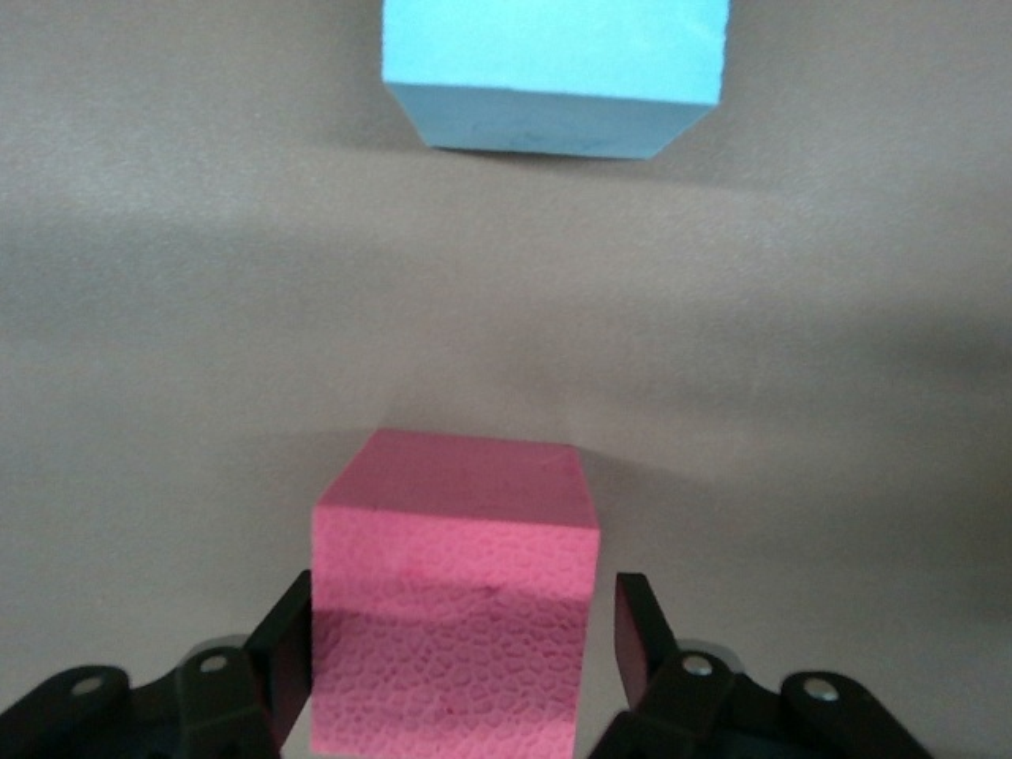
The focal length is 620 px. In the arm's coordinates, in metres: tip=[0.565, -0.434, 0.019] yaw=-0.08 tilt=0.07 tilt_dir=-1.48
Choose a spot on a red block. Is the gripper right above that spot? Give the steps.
Red block: at (457, 601)
Going straight down, the gripper lands at: (472, 617)
Gap right in the image ≈ -0.001 m
Gap up in the image ≈ 0.023 m
Image right, in the arm's axes = (cos(yaw), sin(yaw)) = (cos(-0.08), sin(-0.08)) = (0.997, -0.080)
Image up, in the arm's axes = (-sin(yaw), cos(yaw)) = (0.080, 0.997)
Move = gap right · image right + gap up · image up = -0.001 · (0.997, -0.080) + 0.023 · (0.080, 0.997) = (0.001, 0.023) m
Goal = tip + move = (0.565, -0.434) + (0.001, 0.023) = (0.566, -0.411) m
Distance to move = √(0.001² + 0.023²) = 0.023 m
Lined up (within 0.02 m)? 0.023 ≥ 0.02, so no
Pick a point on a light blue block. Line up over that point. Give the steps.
Light blue block: at (554, 71)
Going straight down, the gripper lands at: (472, 617)
Gap right in the image ≈ 0.019 m
Gap up in the image ≈ 0.126 m
Image right, in the arm's axes = (cos(yaw), sin(yaw)) = (cos(-0.08), sin(-0.08)) = (0.997, -0.080)
Image up, in the arm's axes = (-sin(yaw), cos(yaw)) = (0.080, 0.997)
Move = gap right · image right + gap up · image up = 0.019 · (0.997, -0.080) + 0.126 · (0.080, 0.997) = (0.029, 0.124) m
Goal = tip + move = (0.565, -0.434) + (0.029, 0.124) = (0.594, -0.310) m
Distance to move = √(0.029² + 0.124²) = 0.127 m
Lined up before moving (within 0.02 m)? 0.127 ≥ 0.02, so no
